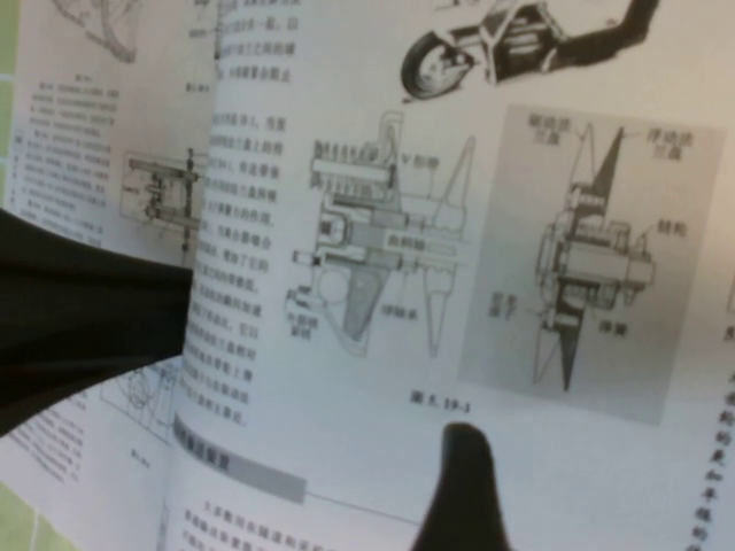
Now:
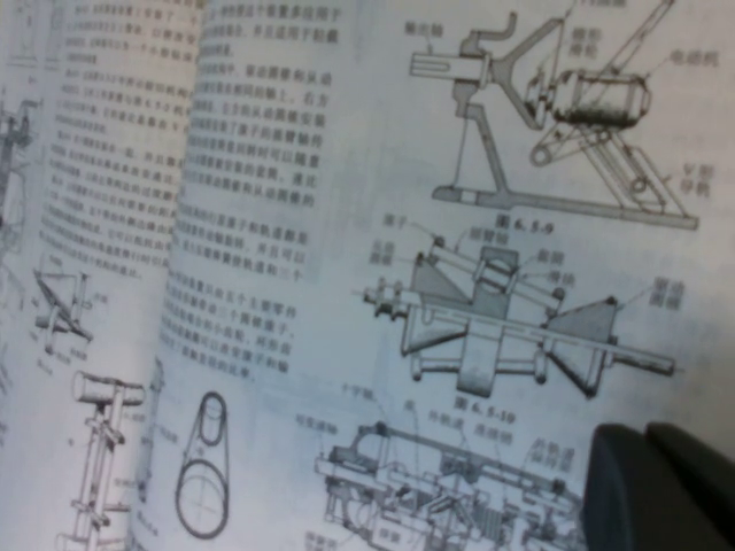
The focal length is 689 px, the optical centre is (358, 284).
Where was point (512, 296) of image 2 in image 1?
moved
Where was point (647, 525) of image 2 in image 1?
on the gripper
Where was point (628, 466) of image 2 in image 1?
on the gripper
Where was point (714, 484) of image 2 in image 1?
on the gripper
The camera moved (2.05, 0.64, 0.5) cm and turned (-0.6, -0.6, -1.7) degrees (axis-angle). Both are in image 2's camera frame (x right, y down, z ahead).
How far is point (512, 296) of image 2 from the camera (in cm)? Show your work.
In image 1: it moved, so can't triangulate
Estimated depth ~ 13.6 cm
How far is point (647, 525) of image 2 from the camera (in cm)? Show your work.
In image 1: it moves with the camera, so can't triangulate
Estimated depth ~ 8.5 cm
